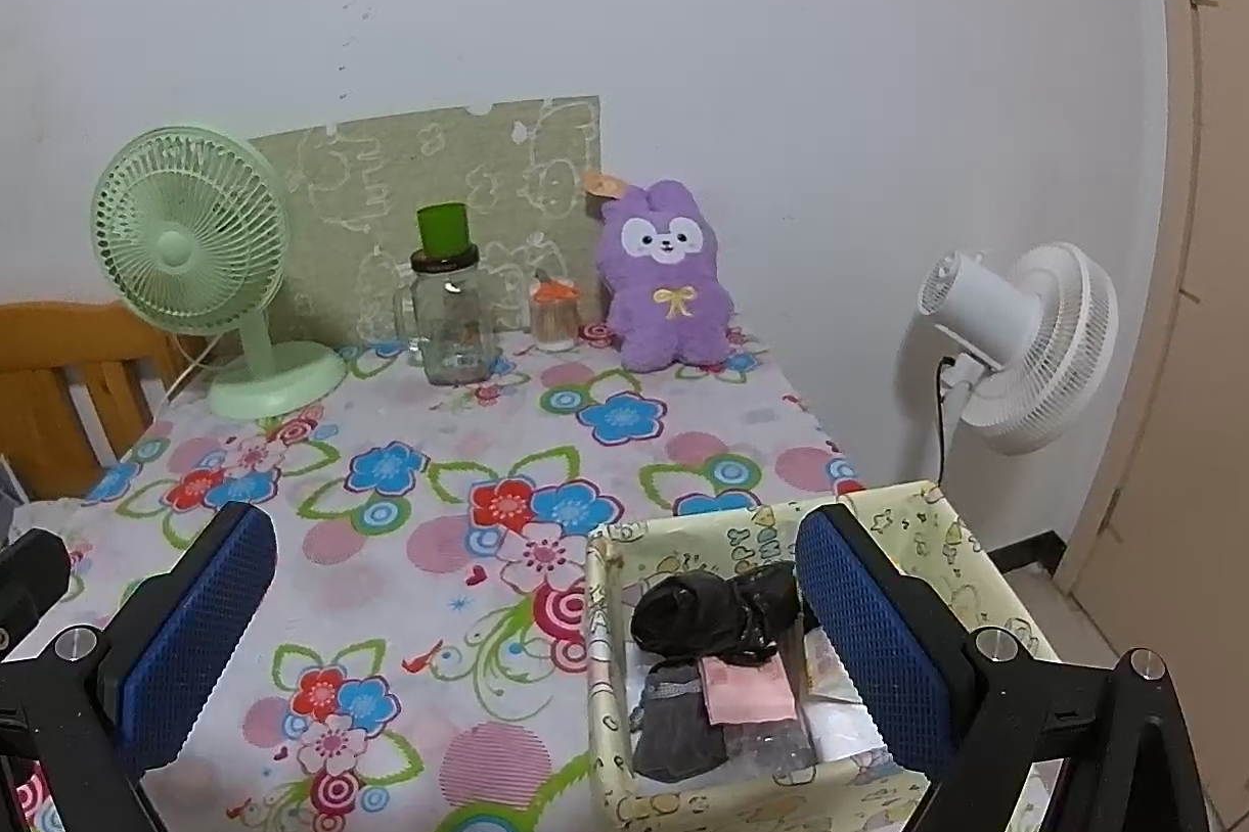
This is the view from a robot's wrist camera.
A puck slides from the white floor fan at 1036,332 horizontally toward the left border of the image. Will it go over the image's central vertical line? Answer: yes
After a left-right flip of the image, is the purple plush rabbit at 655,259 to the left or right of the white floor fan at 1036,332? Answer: right
